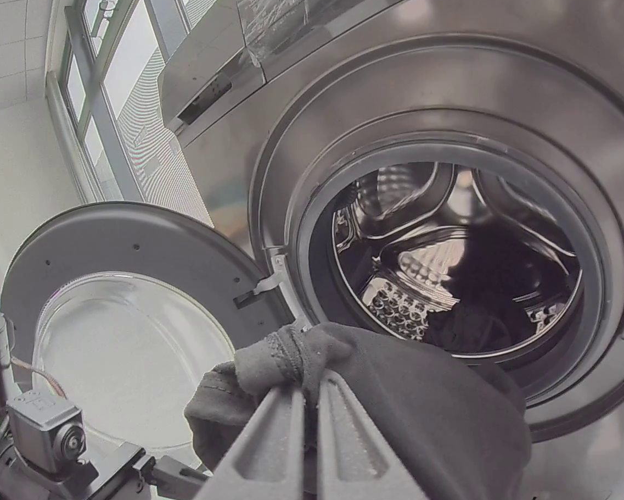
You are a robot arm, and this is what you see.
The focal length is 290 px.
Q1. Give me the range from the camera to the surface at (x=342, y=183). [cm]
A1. 25.6 centimetres

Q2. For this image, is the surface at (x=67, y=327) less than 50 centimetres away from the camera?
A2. yes

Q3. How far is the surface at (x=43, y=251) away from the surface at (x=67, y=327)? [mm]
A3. 102 millimetres

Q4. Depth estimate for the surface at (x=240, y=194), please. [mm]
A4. 345 millimetres

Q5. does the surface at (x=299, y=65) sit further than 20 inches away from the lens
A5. no

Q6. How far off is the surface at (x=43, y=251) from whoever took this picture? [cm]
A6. 27.3 centimetres

